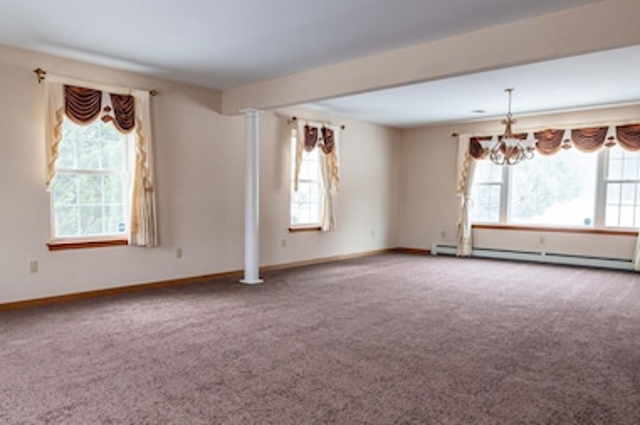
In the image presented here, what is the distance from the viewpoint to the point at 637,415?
105 inches

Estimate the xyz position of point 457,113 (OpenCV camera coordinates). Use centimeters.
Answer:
(213, -159, 808)

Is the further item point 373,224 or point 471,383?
point 373,224

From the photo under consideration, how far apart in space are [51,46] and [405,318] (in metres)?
4.21

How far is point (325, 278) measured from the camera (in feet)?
21.1

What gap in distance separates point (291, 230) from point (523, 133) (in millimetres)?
4321

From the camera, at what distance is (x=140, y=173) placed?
16.5 feet

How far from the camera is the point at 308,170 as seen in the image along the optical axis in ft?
25.4

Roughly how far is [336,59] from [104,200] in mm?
2957

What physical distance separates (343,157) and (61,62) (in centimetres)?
503

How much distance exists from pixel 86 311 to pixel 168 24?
2.72 m

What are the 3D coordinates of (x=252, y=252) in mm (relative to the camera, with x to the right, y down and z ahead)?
(-924, 538, 6006)

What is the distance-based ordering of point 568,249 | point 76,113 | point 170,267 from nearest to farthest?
1. point 76,113
2. point 170,267
3. point 568,249

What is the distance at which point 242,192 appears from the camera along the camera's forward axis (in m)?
6.44

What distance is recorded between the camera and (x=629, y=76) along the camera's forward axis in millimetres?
6014

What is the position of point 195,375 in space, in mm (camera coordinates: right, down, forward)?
(-784, 1018, 2744)

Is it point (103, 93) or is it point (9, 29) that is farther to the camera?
point (103, 93)

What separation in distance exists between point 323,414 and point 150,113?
4148 mm

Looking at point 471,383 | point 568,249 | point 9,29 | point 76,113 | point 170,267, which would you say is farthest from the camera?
point 568,249

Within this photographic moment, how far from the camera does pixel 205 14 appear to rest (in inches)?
140

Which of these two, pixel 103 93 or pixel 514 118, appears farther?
pixel 514 118

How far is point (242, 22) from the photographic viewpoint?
148 inches

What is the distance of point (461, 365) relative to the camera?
10.6 feet
